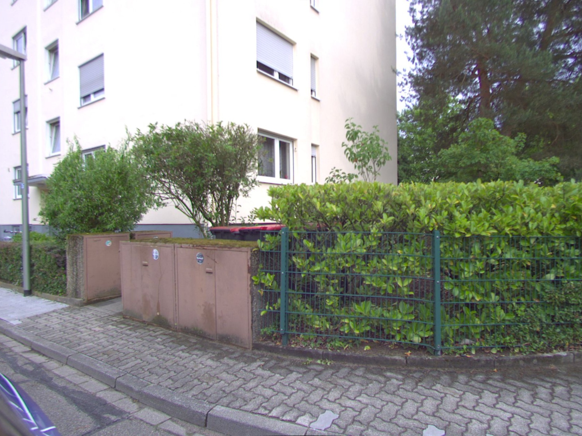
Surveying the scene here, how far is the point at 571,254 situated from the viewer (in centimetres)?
333

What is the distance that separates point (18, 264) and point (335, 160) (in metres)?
9.02

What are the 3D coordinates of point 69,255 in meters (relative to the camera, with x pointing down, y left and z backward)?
(0.62, 3.71, -6.28)

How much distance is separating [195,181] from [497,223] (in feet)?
11.5

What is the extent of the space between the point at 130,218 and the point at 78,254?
4.63ft

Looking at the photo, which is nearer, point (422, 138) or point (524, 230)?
point (524, 230)

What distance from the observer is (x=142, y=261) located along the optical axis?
4807mm

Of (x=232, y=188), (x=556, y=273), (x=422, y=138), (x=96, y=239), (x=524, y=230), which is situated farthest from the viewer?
(x=422, y=138)

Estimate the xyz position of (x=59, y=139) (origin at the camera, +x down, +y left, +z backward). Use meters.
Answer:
(-2.76, 8.32, -13.45)

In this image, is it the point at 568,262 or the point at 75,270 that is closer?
the point at 568,262

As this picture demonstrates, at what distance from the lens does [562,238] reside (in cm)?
334

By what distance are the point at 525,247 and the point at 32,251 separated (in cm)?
801

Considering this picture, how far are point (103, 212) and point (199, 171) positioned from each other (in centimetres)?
303

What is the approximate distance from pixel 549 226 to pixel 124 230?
6861mm

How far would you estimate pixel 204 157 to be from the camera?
16.7ft

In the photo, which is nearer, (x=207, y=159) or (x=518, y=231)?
(x=518, y=231)

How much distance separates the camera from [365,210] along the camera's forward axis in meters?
3.62

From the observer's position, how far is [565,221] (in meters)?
3.32

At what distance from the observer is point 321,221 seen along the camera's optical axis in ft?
13.2

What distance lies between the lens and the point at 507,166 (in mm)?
7390

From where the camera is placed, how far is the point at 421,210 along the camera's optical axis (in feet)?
11.3

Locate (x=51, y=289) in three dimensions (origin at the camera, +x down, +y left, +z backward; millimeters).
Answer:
(1240, 4279, -6680)

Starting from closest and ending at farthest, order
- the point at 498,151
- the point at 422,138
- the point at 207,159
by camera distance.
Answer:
the point at 207,159, the point at 498,151, the point at 422,138
